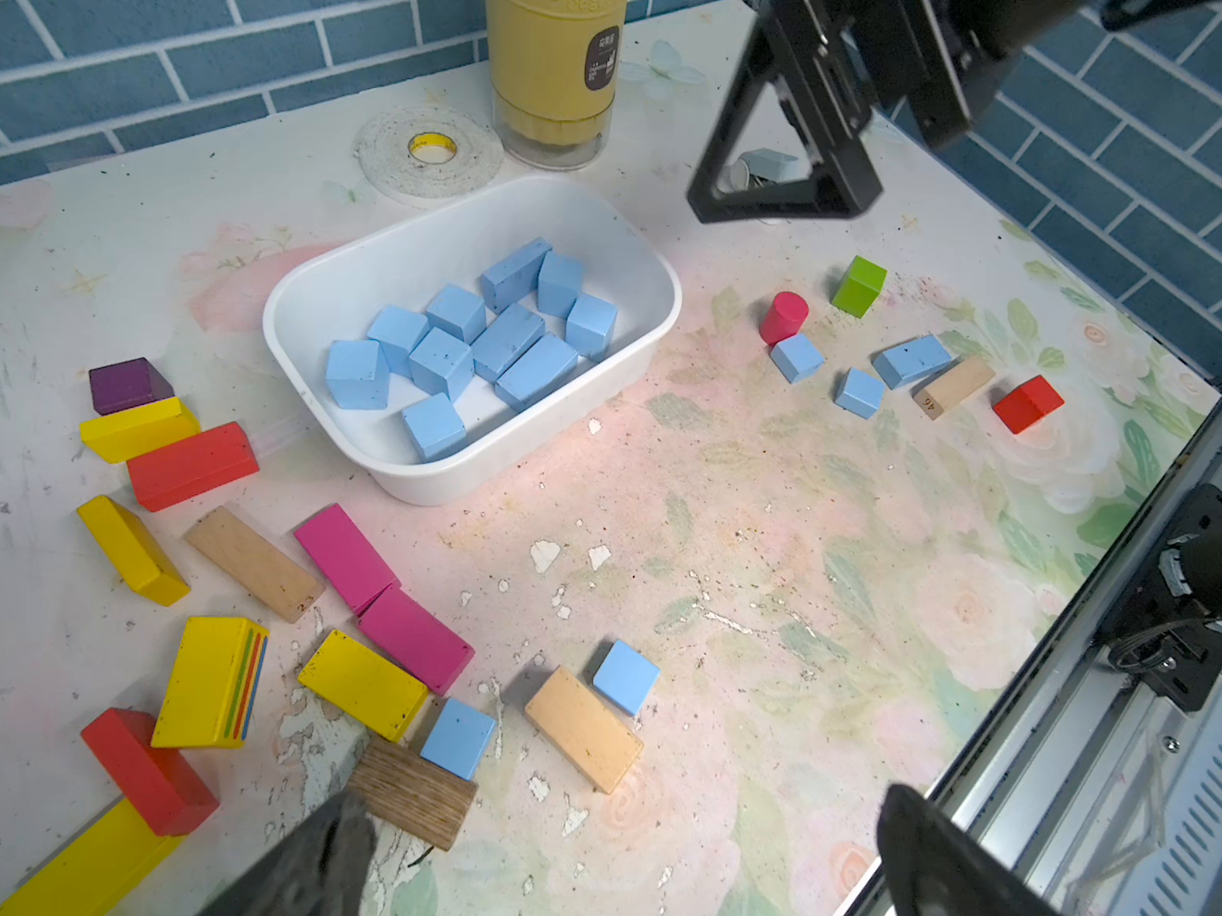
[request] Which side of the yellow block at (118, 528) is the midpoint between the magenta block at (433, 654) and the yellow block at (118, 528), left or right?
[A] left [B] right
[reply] [B] right
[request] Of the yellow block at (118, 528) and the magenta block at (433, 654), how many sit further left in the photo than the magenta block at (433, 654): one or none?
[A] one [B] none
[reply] [A] one
